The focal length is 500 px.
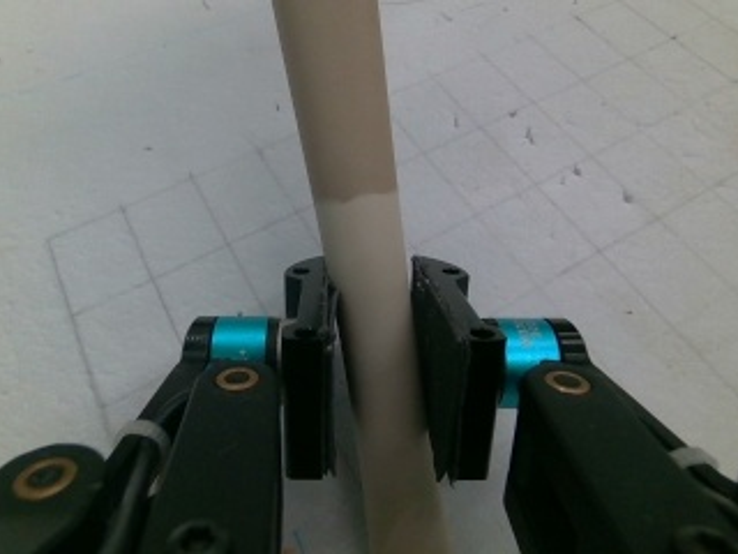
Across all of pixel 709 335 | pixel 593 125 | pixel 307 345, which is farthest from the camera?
pixel 593 125

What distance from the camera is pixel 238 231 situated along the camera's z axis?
125 mm

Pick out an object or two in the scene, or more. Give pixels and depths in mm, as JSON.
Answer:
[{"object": "pale wooden utensil handle", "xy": [358, 220], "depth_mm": 80}]

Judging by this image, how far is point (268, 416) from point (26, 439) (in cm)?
7.1

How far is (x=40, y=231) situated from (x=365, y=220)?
93mm

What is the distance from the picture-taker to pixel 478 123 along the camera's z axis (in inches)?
5.84

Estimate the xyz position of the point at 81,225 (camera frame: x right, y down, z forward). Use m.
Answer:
(-0.074, -0.013, 0.123)

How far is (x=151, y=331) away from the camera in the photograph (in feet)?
0.36

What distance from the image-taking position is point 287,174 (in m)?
0.14

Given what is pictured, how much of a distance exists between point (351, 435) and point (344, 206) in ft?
0.14

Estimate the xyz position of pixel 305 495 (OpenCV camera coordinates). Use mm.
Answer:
(-12, 41, 93)

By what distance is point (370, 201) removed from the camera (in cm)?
8.0

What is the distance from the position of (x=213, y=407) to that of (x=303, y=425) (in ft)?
0.05

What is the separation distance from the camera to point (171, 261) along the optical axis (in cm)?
11.9

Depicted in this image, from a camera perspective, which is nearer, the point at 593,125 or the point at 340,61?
the point at 340,61

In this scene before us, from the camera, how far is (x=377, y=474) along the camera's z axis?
0.276ft

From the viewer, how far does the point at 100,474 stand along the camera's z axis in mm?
52

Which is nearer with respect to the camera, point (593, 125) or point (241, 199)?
point (241, 199)
